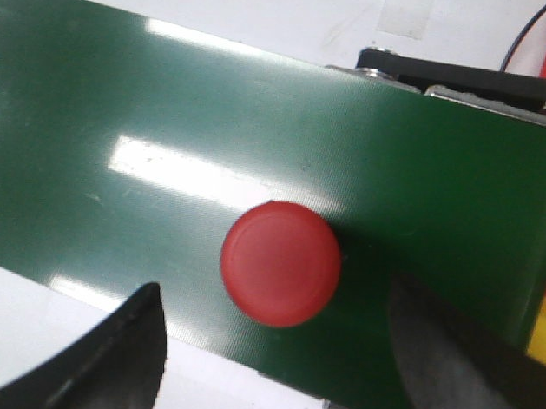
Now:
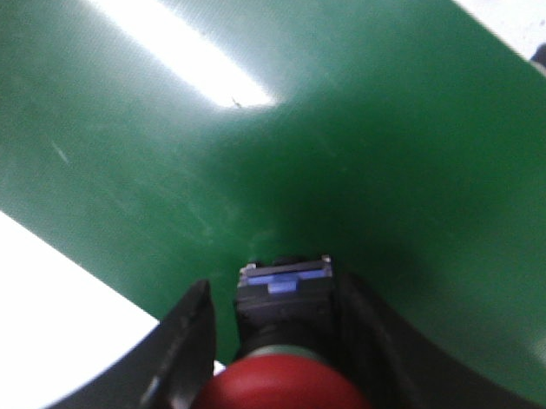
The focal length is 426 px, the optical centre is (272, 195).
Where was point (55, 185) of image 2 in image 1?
[56, 246]
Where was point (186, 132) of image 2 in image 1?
[128, 184]
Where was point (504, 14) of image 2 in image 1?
[344, 48]
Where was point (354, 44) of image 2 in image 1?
[213, 96]
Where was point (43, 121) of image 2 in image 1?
[42, 208]
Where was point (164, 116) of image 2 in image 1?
[112, 179]
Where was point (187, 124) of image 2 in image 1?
[127, 179]
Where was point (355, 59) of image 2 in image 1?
[216, 104]
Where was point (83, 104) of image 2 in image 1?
[63, 189]
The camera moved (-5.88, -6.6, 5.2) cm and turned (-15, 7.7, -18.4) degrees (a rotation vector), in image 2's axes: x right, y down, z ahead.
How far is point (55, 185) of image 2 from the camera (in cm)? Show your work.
Same point in image 1: (56, 246)
Lens distortion: small
Corrected for the turn = (56, 246) rotated by (15, -7.7, 18.4) degrees = (-15, 46)
Disparity in y = 46 − 185 = -139 px
Pixels from centre = 46 − 195 = -149 px
Depth = (focal length × move down − pixels from centre × move ahead) / disparity = (426 × (-6.6) − (-149) × 5.2) / (-139) = (-2811.6 − (-774.8)) / (-139) = -2036.8 / (-139) = 14.7 cm
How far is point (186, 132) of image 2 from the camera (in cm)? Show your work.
Same point in image 1: (128, 184)
Lens distortion: small
Corrected for the turn = (128, 184) rotated by (15, -7.7, 18.4) degrees = (82, 5)
Disparity in y = 5 − 132 = -127 px
Pixels from centre = 5 − 195 = -190 px
Depth = (focal length × move down − pixels from centre × move ahead) / disparity = (426 × (-6.6) − (-190) × 5.2) / (-127) = (-2811.6 − (-988)) / (-127) = -1823.6 / (-127) = 14.4 cm
